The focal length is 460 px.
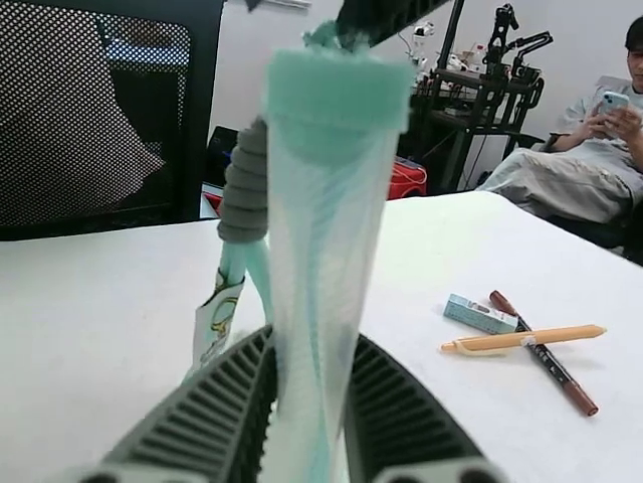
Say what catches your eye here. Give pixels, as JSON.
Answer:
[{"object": "pouch", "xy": [328, 231]}]

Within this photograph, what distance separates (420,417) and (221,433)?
0.04 m

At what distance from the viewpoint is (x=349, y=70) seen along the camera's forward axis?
0.08m

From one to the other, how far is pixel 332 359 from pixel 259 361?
0.70 inches

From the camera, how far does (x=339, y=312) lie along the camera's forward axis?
0.11m

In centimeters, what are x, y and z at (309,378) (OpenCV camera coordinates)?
(0.0, 3.6, 11.5)

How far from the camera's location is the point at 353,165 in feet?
0.30

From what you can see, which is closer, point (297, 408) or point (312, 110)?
point (312, 110)

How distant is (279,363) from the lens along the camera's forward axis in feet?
0.39

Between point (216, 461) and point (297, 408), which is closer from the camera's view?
point (216, 461)

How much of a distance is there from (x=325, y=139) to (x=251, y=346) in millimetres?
58

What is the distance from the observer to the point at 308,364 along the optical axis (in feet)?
0.37

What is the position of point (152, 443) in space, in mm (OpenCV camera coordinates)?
(-30, 39, 87)

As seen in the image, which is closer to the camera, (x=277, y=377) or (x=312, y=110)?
(x=312, y=110)

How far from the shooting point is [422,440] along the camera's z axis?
3.63 inches

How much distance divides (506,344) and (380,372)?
35.1cm

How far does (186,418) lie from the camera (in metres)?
0.09

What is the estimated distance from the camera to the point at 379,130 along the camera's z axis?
88 millimetres
